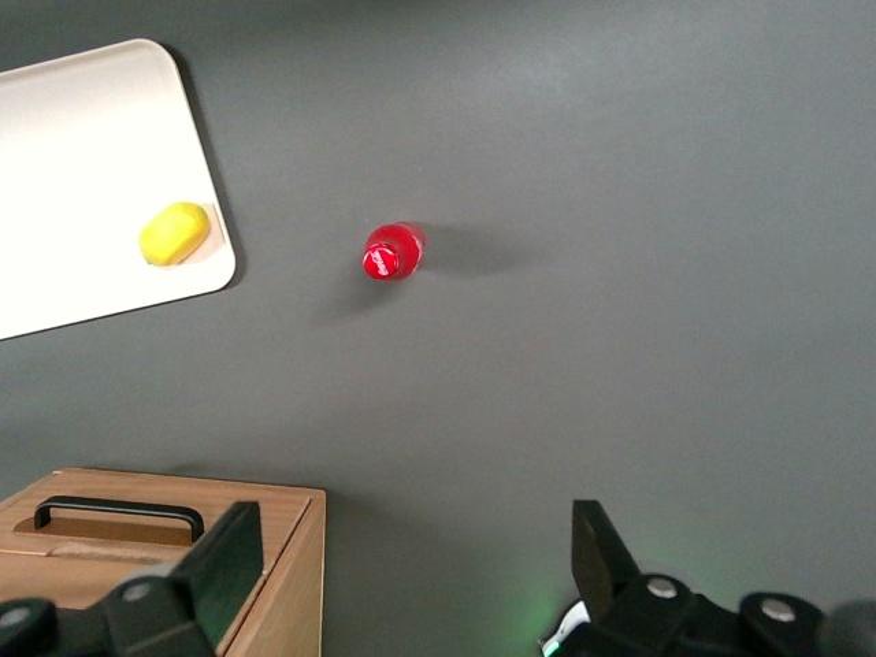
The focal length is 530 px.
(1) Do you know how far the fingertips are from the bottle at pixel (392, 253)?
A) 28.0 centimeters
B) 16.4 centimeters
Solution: A)
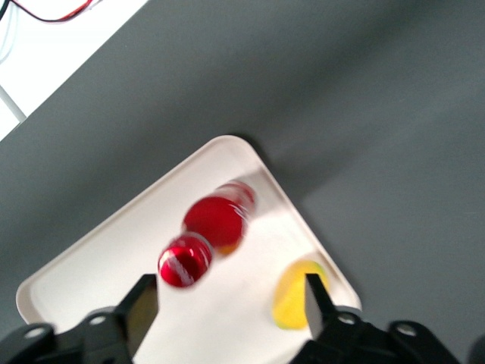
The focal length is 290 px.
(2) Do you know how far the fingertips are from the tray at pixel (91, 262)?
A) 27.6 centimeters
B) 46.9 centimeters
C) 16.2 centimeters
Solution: A)
